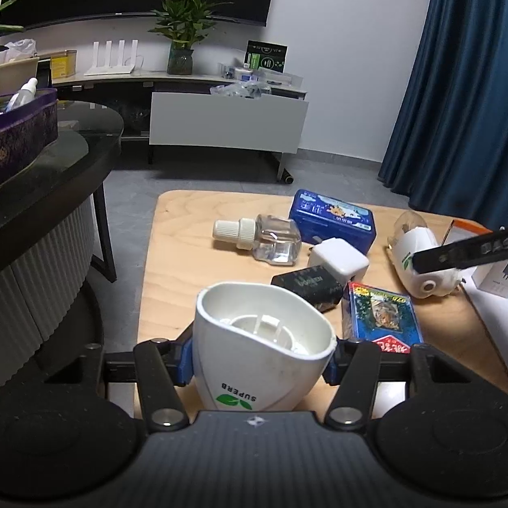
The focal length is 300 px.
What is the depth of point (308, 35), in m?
1.269
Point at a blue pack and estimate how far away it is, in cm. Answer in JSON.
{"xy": [320, 217], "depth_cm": 29.2}
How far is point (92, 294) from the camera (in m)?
0.653
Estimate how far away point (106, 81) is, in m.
0.939
